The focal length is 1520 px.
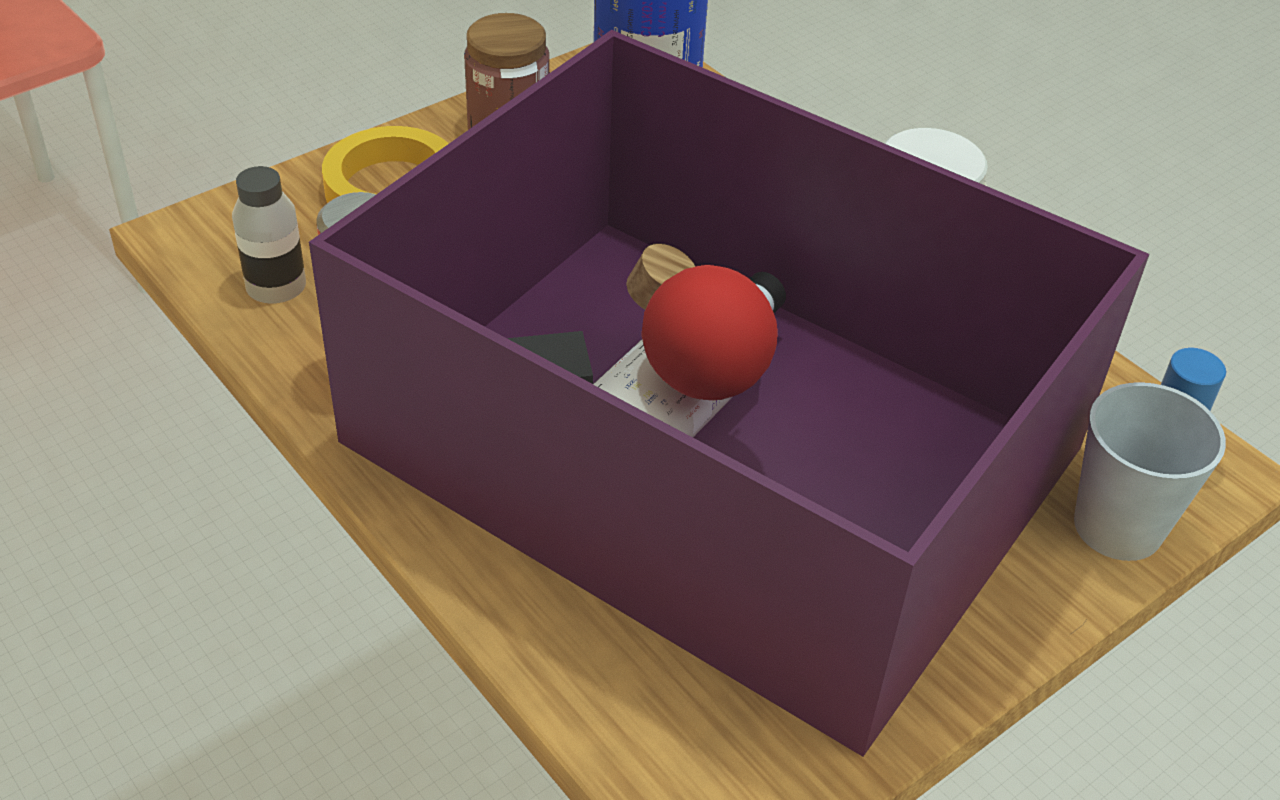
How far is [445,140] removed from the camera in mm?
1252

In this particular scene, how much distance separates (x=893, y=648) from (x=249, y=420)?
1.688 meters

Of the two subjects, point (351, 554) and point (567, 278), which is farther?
point (351, 554)

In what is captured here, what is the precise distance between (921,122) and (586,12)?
0.752 m

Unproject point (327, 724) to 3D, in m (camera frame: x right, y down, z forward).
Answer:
(-0.398, 0.413, 1.930)

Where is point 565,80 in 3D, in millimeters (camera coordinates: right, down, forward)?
(-51, -217, 1032)

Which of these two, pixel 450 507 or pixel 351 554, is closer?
pixel 450 507

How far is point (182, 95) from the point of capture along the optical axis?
290.7 cm

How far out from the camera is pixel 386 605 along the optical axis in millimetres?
2067

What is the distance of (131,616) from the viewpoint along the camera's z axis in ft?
6.685

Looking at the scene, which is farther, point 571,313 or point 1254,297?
point 1254,297

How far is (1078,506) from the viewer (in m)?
0.965

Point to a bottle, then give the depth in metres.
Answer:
(267, 237), 1.059 metres

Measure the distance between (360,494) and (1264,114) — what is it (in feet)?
8.379

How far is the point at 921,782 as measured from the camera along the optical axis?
33.51 inches

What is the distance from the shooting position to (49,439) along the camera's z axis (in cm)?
226.0

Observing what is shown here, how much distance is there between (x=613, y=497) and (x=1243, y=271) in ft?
6.935

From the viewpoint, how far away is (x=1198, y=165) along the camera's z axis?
2872 millimetres
